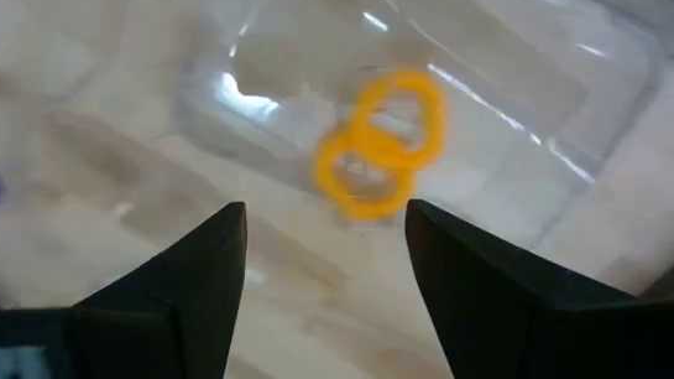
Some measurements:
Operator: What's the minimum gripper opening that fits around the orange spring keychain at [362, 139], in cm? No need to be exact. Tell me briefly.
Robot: Around 5 centimeters across.
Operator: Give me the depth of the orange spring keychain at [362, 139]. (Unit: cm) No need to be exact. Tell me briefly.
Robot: That's 22 centimeters.
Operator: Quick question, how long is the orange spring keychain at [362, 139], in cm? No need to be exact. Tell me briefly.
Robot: Estimated 9 centimeters.
